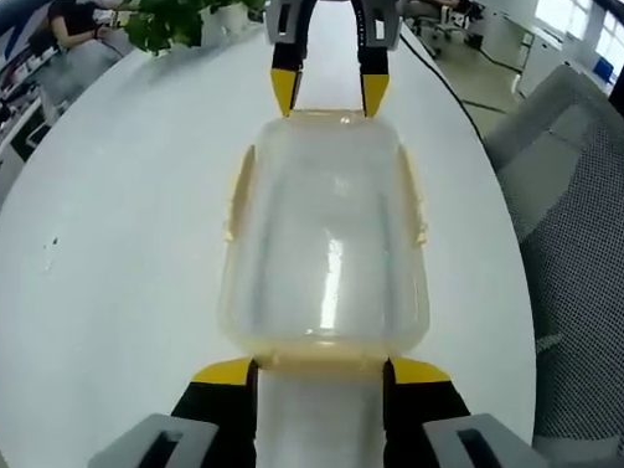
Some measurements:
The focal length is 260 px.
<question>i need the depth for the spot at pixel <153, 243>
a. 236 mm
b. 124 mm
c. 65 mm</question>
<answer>a.</answer>
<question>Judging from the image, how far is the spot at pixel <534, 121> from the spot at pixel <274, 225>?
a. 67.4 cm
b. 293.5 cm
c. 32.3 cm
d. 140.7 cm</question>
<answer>c.</answer>
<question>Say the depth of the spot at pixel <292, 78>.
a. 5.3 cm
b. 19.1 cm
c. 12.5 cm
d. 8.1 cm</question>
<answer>b.</answer>
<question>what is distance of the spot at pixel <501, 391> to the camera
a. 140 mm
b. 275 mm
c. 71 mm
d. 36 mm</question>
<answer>a.</answer>
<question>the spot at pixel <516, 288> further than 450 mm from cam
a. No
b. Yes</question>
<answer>a.</answer>
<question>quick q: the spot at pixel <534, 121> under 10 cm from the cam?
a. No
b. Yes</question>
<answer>a.</answer>
